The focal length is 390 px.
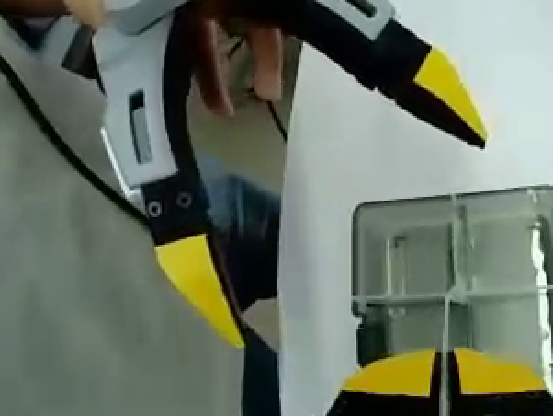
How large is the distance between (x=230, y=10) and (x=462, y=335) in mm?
216

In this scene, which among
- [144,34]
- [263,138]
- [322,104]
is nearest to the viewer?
[144,34]

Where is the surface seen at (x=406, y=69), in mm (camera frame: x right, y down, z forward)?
(50, -56, 141)

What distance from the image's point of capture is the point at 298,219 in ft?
0.946

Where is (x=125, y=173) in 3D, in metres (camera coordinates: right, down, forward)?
(-0.056, -0.011, 0.134)

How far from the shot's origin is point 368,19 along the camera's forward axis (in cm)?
14.1

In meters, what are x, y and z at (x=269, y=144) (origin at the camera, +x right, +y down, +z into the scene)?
(-0.030, -0.216, 1.352)

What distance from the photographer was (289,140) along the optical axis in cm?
31.5

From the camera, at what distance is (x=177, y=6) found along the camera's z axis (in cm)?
13.0

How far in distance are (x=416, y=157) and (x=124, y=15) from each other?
0.678 ft

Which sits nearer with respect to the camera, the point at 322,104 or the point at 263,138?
the point at 322,104

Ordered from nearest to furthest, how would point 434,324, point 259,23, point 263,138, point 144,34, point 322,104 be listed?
point 144,34 → point 259,23 → point 434,324 → point 322,104 → point 263,138

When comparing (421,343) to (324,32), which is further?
(421,343)

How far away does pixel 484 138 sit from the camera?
0.149 metres

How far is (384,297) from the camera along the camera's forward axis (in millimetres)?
236

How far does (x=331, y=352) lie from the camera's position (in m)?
0.246

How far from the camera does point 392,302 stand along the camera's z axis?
233mm

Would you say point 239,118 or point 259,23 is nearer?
point 259,23

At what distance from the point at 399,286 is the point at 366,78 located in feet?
0.452

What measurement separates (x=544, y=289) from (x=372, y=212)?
11.1cm

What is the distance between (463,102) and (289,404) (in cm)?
22.6

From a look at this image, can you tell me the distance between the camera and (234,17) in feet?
0.556

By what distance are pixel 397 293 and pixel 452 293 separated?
35 millimetres
